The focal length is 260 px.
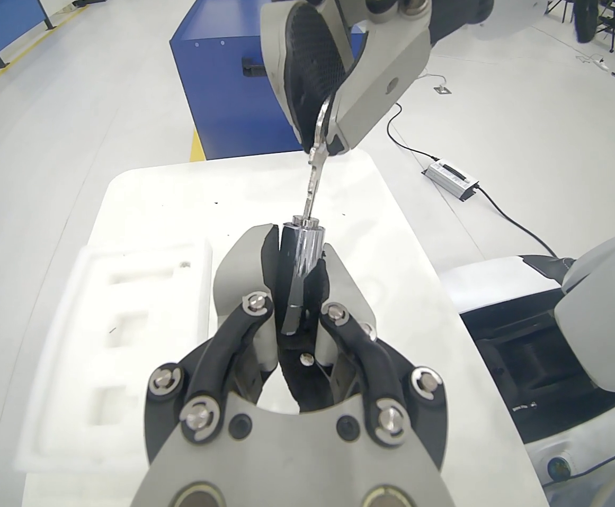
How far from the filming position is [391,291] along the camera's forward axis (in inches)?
16.21

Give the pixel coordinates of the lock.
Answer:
[303,254]

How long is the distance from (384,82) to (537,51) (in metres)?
4.989

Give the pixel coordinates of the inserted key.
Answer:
[314, 175]

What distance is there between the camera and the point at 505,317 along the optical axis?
2.341 feet

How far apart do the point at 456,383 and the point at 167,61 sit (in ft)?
10.793

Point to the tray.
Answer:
[76,335]

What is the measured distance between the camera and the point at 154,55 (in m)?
2.411

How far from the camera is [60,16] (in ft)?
11.355

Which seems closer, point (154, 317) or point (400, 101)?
point (154, 317)

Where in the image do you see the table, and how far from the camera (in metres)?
(395, 262), 0.442 metres

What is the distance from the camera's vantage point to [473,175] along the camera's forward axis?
1577mm

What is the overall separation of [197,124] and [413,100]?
7.023 feet

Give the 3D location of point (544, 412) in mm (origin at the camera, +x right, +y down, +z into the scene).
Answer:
(576, 386, 590)

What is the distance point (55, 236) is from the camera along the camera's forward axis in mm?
1144

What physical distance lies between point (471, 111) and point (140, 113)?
260.4 centimetres

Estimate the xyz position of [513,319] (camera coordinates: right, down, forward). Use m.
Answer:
(0.582, 0.187, 0.719)

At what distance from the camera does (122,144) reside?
5.154 ft

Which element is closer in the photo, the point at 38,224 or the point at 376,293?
the point at 376,293

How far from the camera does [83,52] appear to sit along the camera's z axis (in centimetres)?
250.5

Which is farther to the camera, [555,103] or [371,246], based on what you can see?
[555,103]
